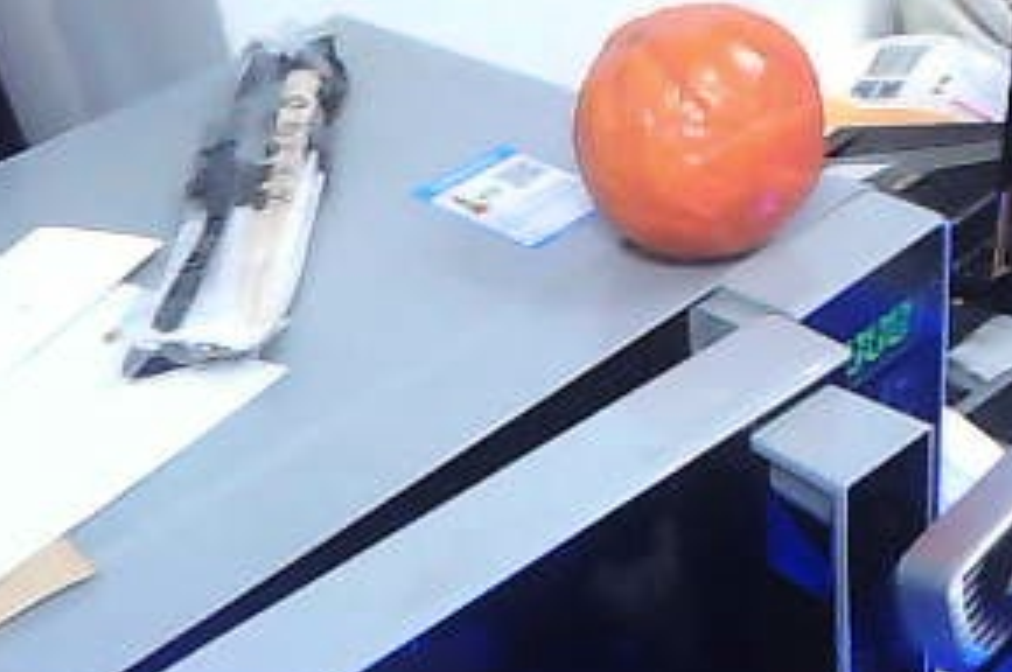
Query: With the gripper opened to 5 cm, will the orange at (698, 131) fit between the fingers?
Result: no
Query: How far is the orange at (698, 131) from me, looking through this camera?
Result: roughly 45.0 cm
